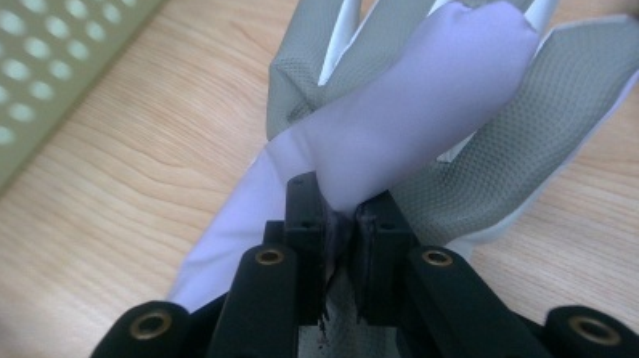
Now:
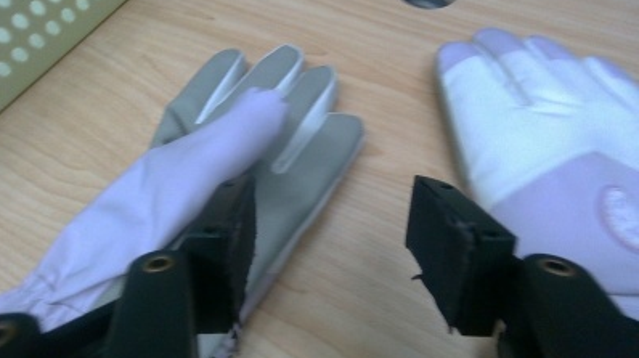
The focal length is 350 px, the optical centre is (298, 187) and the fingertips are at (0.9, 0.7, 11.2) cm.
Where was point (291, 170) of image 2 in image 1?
[467, 155]
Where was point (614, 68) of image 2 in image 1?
out of view
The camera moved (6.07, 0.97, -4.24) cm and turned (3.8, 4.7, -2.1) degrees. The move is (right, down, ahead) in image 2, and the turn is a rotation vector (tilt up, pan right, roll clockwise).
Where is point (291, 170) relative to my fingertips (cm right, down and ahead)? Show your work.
Same point in image 1: (467, 155)
Lens distortion: small
Without the rotation = (467, 155) rotated by (-3.8, -4.7, 2.1) degrees = (433, 184)
Parallax in x = 433 - 291 = 142 px
Pixels from centre = 433 - 298 = 135 px
Depth = (focal length * move right - pixels from centre * move ahead) / parallax = (350 * 6.07 - 135 * (-4.24)) / 142 = (2124.5 - (-572.4)) / 142 = 2696.9 / 142 = 19.0 cm
Right of the camera = (x - centre x) * depth / focal length = (291 - 298) * 19.0 / 350 = -0.4 cm
Down from the camera = (y - centre y) * depth / focal length = (170 - 187) * 19.0 / 350 = -0.9 cm
Offset = (right, down, depth) - fingertips = (-0.4, -0.9, 19.0) - (0.9, 0.7, 11.2) = (-1.3, -1.6, 7.8) cm
Between the fingers? no
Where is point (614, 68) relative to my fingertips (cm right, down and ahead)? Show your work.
Same point in image 1: out of view, so can't triangulate
Depth ≈ 20.2 cm
Right of the camera ≈ 18.4 cm
Down from the camera ≈ -6.9 cm
Offset = (right, down, depth) - fingertips = (18.4, -6.9, 20.2) - (0.9, 0.7, 11.2) = (17.5, -7.6, 9.0) cm
Between the fingers? no
